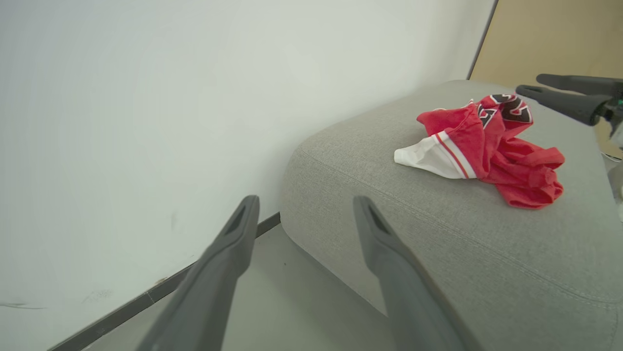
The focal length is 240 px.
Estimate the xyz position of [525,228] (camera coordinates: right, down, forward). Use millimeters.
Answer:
(260, 73, 278)

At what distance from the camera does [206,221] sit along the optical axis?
0.528 m

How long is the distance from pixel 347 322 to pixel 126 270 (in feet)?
1.497

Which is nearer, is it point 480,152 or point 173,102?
point 480,152

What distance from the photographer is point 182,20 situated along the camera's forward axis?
328 mm

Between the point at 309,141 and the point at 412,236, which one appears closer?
the point at 412,236

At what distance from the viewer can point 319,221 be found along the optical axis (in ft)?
1.423

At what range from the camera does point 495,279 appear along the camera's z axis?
0.271m

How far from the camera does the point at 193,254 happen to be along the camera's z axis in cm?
54.3

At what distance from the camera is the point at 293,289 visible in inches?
21.64

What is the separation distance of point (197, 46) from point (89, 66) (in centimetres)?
14.2

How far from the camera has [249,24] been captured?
397 mm

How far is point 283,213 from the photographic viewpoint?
0.514 meters

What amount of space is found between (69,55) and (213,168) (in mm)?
271

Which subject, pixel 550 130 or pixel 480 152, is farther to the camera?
pixel 550 130

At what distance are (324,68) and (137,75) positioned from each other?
0.389 metres

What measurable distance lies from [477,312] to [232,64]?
1.693 ft

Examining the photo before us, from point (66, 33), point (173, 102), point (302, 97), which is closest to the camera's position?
point (66, 33)

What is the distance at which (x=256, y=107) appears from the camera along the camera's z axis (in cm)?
48.6

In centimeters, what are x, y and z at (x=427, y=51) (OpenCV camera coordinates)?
(44.3, -45.0, 89.5)

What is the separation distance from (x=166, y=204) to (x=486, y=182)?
53.9cm

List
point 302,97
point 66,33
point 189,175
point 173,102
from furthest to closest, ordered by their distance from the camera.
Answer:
1. point 302,97
2. point 189,175
3. point 173,102
4. point 66,33

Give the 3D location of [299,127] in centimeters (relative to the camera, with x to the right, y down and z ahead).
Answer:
(-3.3, -10.5, 60.9)
